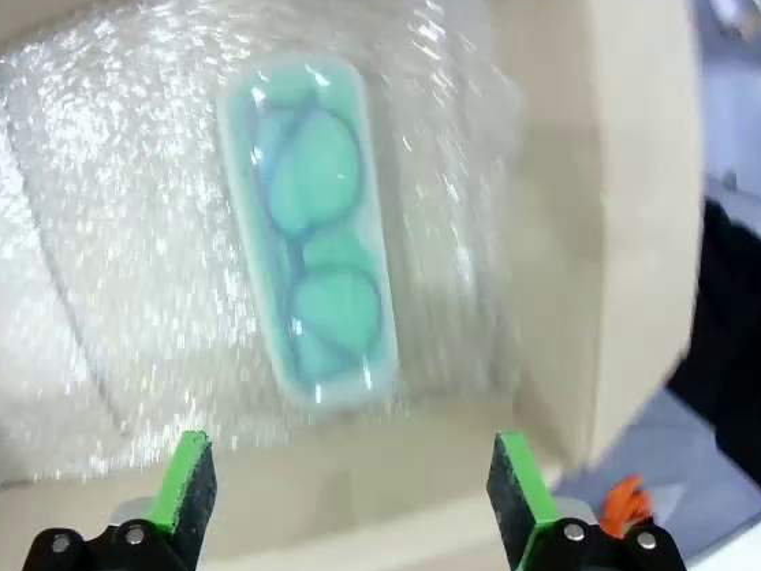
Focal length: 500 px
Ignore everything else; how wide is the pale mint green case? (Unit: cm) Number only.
6.7

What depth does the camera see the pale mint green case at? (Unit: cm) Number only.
21.8

